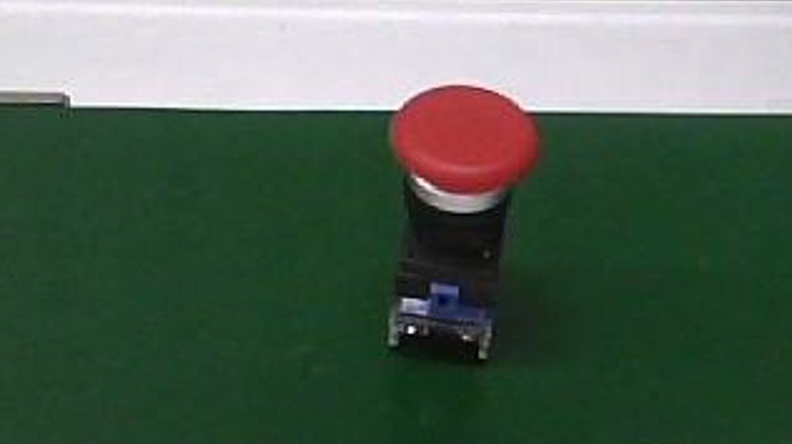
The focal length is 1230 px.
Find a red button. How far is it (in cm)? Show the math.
Position in the image: (467, 139)
Edges: (392, 139), (537, 139)
Span in pixels = 537 - 392 = 145 px
Actual span ≈ 3.7 cm
Distance from the camera = focal length · actual span / span in pixels = 1230 · 3.7 / 145 = 31.4 cm
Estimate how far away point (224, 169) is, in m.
0.403
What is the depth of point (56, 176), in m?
0.395
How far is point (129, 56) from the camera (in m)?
0.542
